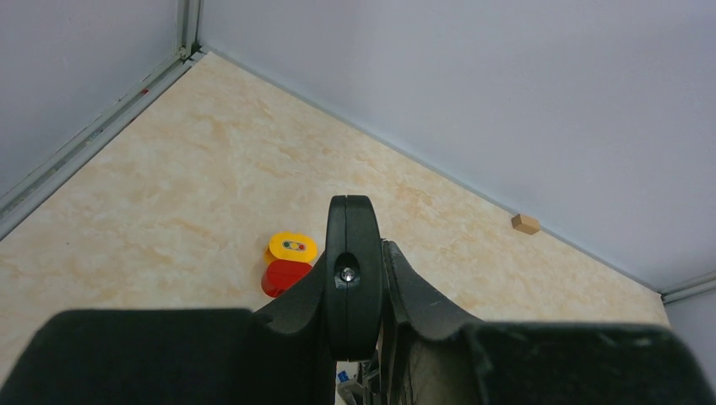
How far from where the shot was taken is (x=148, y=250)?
0.422m

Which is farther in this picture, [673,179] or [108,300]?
[673,179]

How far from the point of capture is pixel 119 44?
500 millimetres

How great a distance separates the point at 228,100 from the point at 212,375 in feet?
2.078

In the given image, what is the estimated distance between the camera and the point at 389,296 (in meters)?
0.103

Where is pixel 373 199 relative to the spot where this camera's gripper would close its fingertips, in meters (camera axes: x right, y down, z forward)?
(0.016, -0.024, 0.471)

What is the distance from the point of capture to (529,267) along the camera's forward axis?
69.8 centimetres

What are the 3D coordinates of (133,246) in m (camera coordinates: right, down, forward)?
(-0.266, 0.051, 0.417)

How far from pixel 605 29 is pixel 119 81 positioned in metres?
0.707

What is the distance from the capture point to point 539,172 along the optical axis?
71.2 cm

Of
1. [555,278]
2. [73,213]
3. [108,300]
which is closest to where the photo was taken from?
[108,300]

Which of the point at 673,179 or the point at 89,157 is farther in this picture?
the point at 673,179

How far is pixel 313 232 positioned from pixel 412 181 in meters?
0.240

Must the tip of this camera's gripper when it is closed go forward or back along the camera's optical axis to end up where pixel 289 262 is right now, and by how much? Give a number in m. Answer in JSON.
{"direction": "forward", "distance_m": 0.306}

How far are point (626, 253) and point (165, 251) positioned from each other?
91.9 centimetres

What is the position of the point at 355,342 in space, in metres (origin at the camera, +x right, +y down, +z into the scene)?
(-0.002, 0.033, 0.085)

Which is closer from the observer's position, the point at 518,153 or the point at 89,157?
the point at 89,157

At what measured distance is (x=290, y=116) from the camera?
2.117 feet

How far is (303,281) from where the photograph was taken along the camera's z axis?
0.104 meters

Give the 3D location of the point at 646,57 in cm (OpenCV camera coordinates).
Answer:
(41.5, -21.3, 53.0)

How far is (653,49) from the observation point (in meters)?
0.520

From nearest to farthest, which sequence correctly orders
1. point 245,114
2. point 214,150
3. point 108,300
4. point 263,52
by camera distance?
point 108,300 < point 214,150 < point 245,114 < point 263,52

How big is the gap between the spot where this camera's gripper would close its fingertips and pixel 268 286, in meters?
0.320

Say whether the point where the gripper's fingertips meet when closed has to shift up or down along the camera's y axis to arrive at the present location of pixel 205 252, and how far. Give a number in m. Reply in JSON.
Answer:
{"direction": "down", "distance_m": 0.043}

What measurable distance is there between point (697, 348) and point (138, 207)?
0.511 meters

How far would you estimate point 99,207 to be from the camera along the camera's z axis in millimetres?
424

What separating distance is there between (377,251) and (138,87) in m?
0.614
